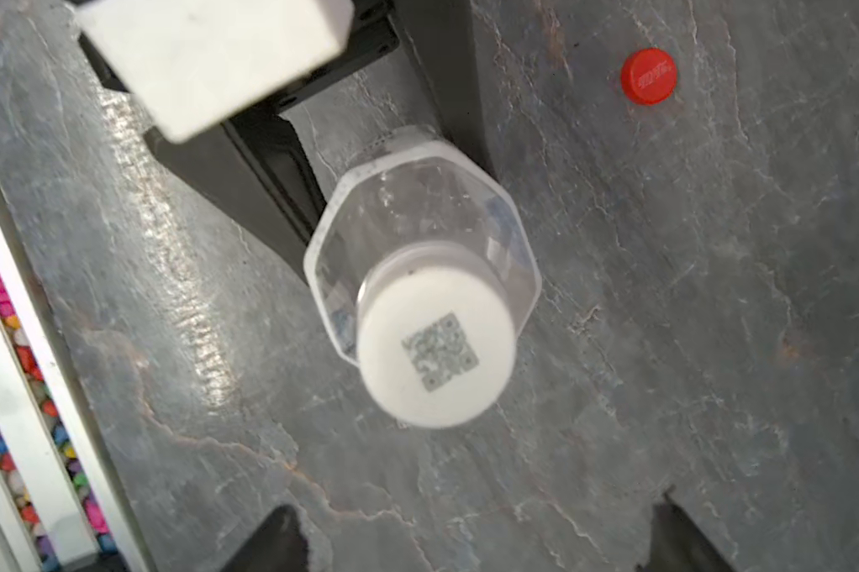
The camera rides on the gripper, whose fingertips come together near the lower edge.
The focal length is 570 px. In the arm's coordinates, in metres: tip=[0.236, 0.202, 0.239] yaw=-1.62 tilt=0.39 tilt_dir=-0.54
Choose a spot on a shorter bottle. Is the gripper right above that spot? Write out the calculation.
Shorter bottle: at (419, 261)
Spot straight below the gripper: (398, 264)
Offset right in the picture: about -0.007 m, after correcting for the viewing angle (in raw pixels, the point is right of the landing spot)
Offset up in the picture: about 0.043 m
Picture right, in the arm's axes = (cos(yaw), sin(yaw)) = (cos(-1.62), sin(-1.62)) = (-0.049, -0.999)
Picture up, in the arm's axes = (-sin(yaw), cos(yaw)) = (0.999, -0.049)
Move = offset right * picture right + offset up * picture up = -0.007 * (-0.049, -0.999) + 0.043 * (0.999, -0.049) = (0.043, 0.005) m
New position = tip + move = (0.236, 0.202) + (0.043, 0.005) = (0.279, 0.207) m
Length of the move = sqrt(0.043^2 + 0.005^2) = 0.043 m
Lined up (within 0.02 m)? 0.043 >= 0.02, so no
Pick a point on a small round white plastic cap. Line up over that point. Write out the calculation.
Small round white plastic cap: at (436, 342)
Spot straight below the gripper: (398, 264)
Offset right in the picture: about -0.004 m
Offset up in the picture: about 0.029 m, after correcting for the viewing angle (in raw pixels, the point is below the landing spot)
Picture right, in the arm's axes = (cos(yaw), sin(yaw)) = (cos(-1.62), sin(-1.62)) = (-0.049, -0.999)
Picture up, in the arm's axes = (-sin(yaw), cos(yaw)) = (0.999, -0.049)
Move = offset right * picture right + offset up * picture up = -0.004 * (-0.049, -0.999) + 0.029 * (0.999, -0.049) = (0.029, 0.003) m
New position = tip + move = (0.236, 0.202) + (0.029, 0.003) = (0.265, 0.205) m
Length of the move = sqrt(0.029^2 + 0.003^2) = 0.029 m
Already lined up (within 0.02 m)? 0.029 >= 0.02, so no
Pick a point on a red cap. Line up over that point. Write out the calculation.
Red cap: at (649, 79)
Spot straight below the gripper: (398, 264)
Offset right in the picture: about 0.139 m
Offset up in the picture: about 0.097 m
Picture right, in the arm's axes = (cos(yaw), sin(yaw)) = (cos(-1.62), sin(-1.62)) = (-0.049, -0.999)
Picture up, in the arm's axes = (-sin(yaw), cos(yaw)) = (0.999, -0.049)
Move = offset right * picture right + offset up * picture up = 0.139 * (-0.049, -0.999) + 0.097 * (0.999, -0.049) = (0.090, -0.144) m
New position = tip + move = (0.236, 0.202) + (0.090, -0.144) = (0.326, 0.058) m
Length of the move = sqrt(0.090^2 + (-0.144)^2) = 0.170 m
Already lined up (within 0.02 m)? 0.170 >= 0.02, so no
